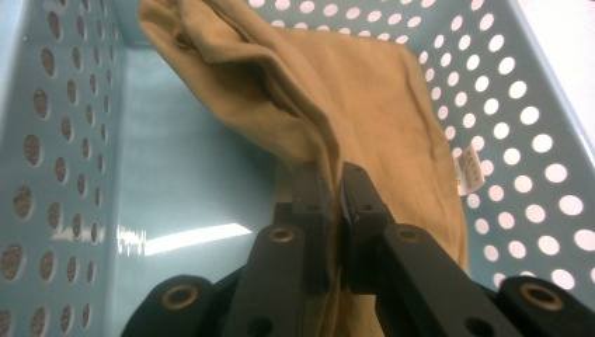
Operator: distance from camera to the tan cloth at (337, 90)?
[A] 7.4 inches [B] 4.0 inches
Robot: [A] 7.4 inches
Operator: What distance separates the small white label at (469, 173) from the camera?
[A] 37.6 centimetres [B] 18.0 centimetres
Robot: [B] 18.0 centimetres
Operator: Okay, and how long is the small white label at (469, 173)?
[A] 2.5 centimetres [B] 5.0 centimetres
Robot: [A] 2.5 centimetres
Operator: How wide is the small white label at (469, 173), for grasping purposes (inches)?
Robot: 0.6 inches.
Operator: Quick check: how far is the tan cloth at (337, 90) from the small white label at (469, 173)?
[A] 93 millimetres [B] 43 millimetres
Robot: [A] 93 millimetres
